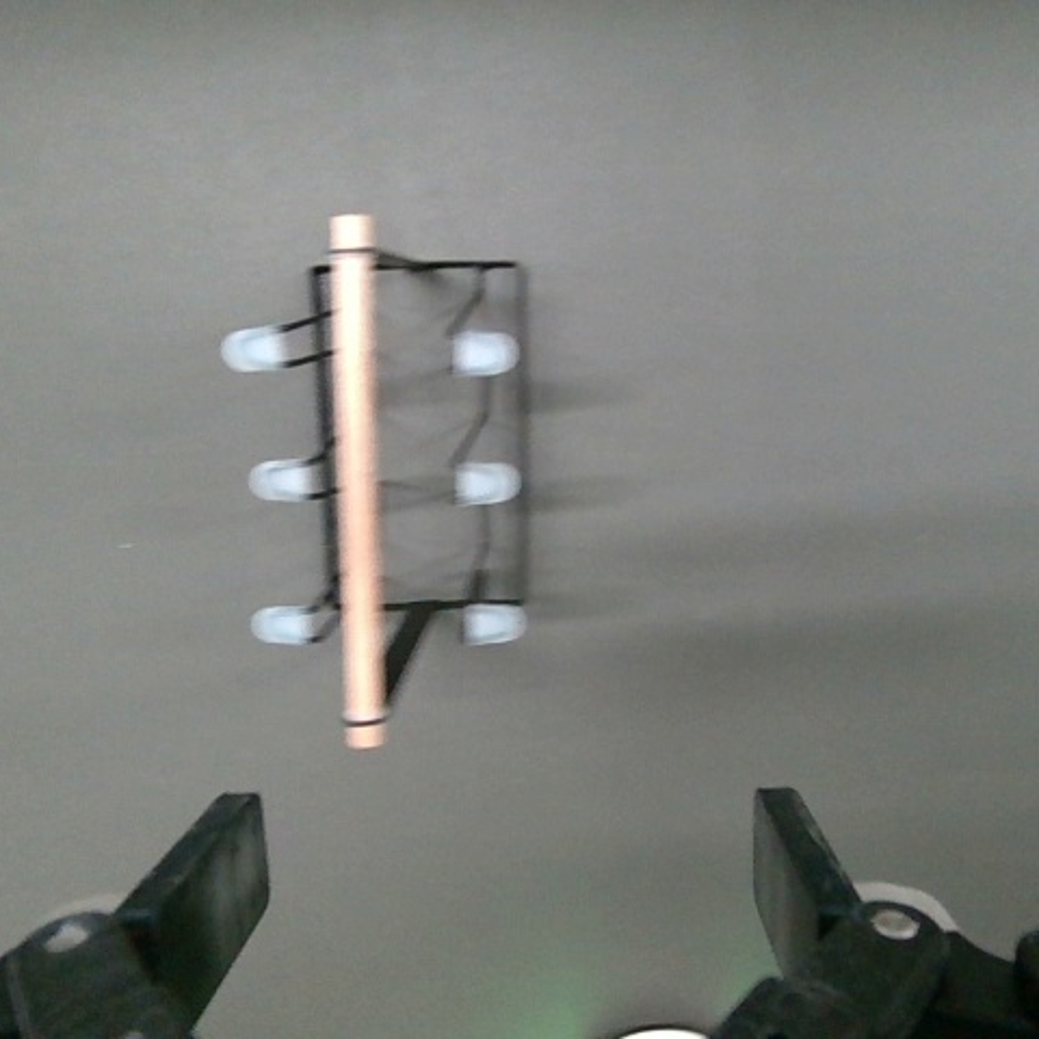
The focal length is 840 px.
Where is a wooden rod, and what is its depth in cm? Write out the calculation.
Position in the image: (353, 232)
Endpoints: (350, 215), (365, 747)
Apparent size = sqrt((365 - 350)**2 + (747 - 215)**2) = 532 px
Real size ~ 25.0 cm
Distance = focal length * real size / apparent size = 840 * 25.0 / 532 = 39.5 cm
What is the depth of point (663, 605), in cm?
57.8
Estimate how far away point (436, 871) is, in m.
0.624
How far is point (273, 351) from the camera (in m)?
0.390
